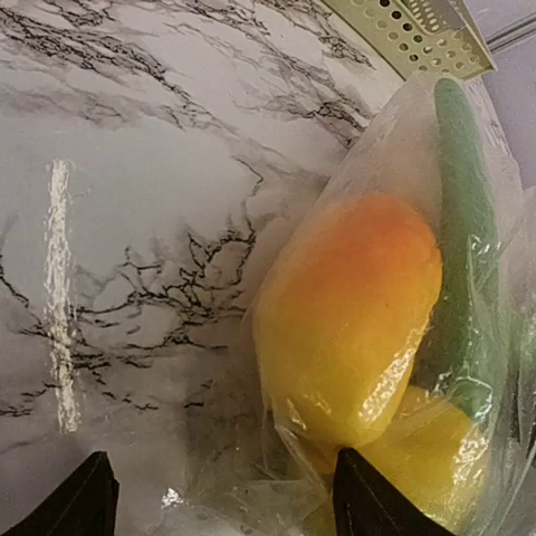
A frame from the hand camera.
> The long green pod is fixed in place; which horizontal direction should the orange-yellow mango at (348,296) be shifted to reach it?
right
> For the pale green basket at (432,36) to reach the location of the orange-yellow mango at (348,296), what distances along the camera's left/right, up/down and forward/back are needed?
13.7cm to the left, 19.9cm down, 13.3cm back
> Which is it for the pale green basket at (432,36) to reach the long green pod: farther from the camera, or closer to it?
closer
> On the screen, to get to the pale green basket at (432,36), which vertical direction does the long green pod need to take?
up
